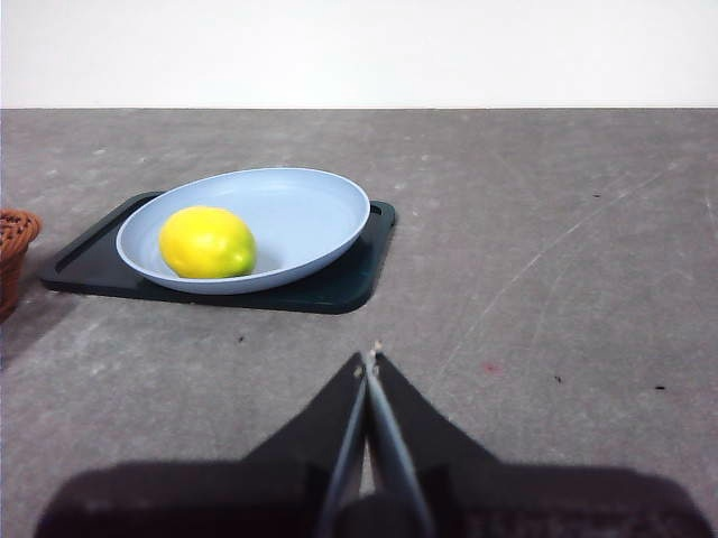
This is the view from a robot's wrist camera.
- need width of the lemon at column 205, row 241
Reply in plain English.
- It's about 6.5cm across.
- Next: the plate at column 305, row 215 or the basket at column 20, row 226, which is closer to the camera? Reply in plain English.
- I'd say the basket.
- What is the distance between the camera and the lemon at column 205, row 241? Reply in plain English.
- Depth: 33.7cm.
